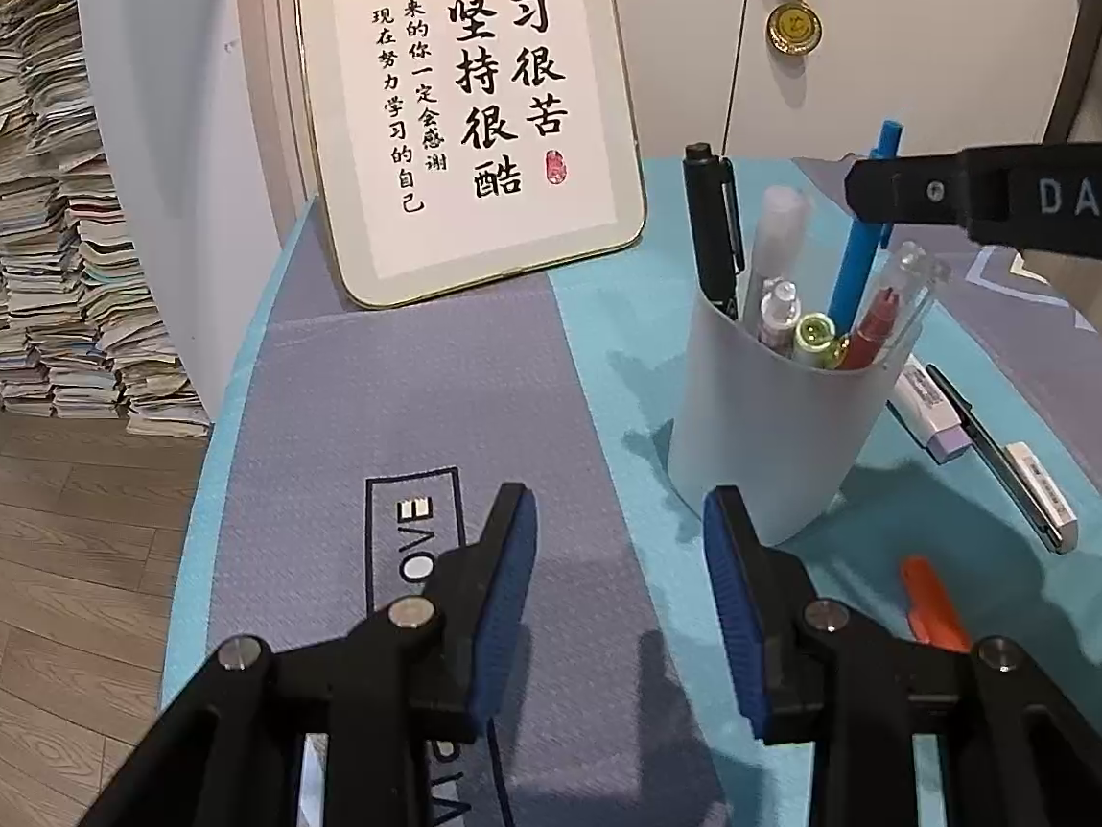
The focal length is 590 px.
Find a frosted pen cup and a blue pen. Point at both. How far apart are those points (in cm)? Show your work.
Frosted pen cup: at (770, 426), depth ≈ 17.2 cm
Blue pen: at (866, 240), depth ≈ 16.0 cm
Offset across the image ≈ 6.1 cm
Depth offset = 17.2 - 16.0 = 1.2 cm
Straight-line distance = sqrt(offset across the image^2 + depth offset^2) = sqrt(6.1^2 + 1.2^2) = 6.2 cm
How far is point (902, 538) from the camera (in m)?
0.22
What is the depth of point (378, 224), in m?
0.29
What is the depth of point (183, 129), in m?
0.48
